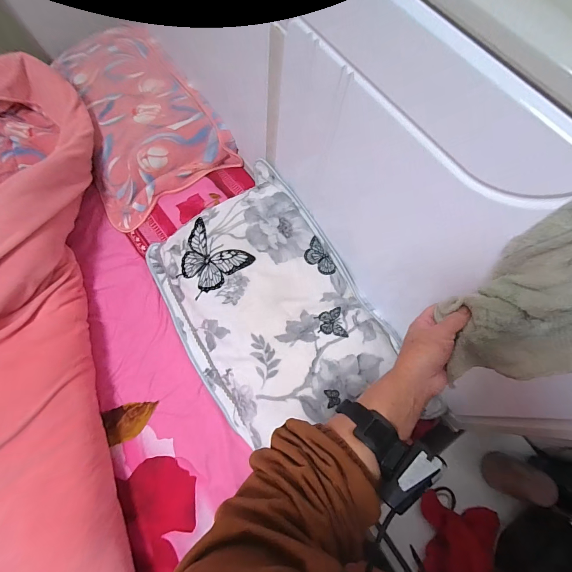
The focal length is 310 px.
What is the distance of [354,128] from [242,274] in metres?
0.398

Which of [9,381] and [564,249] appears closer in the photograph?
[564,249]

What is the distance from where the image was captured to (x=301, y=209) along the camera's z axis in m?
0.738

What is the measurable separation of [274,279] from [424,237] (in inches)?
13.79

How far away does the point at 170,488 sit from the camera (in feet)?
2.131

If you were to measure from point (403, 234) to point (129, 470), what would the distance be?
795mm

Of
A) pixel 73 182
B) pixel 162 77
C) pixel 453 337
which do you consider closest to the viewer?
pixel 453 337

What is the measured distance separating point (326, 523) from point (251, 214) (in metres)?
0.606

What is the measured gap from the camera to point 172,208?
848 millimetres

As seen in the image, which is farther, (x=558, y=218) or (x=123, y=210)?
(x=123, y=210)

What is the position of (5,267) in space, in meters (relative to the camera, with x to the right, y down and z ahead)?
(-0.613, -0.041, 0.670)

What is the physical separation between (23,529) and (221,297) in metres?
0.508

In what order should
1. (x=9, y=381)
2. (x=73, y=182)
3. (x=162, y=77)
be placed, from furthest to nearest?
(x=162, y=77), (x=73, y=182), (x=9, y=381)

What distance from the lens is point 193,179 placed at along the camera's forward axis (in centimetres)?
86.9

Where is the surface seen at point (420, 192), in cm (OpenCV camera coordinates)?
(29.2, -20.3, 66.6)

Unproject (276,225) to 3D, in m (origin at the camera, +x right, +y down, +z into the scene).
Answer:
(-0.022, -0.143, 0.722)

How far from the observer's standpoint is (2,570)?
1.567 feet

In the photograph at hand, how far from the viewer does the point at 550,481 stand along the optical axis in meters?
0.580

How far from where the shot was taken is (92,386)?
0.654 m

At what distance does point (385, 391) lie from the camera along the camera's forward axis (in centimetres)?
35.0

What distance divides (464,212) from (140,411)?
2.741ft

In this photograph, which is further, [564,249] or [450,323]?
[450,323]

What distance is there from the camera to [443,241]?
67.0 centimetres
